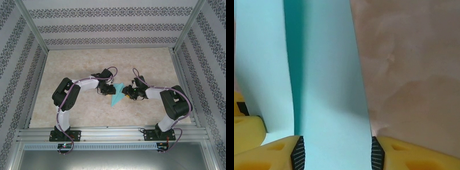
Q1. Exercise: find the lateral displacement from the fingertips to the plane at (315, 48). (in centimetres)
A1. left by 1.1

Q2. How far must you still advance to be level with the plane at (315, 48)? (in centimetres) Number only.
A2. 2.6

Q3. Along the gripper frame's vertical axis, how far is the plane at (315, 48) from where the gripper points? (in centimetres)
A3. up by 3.3

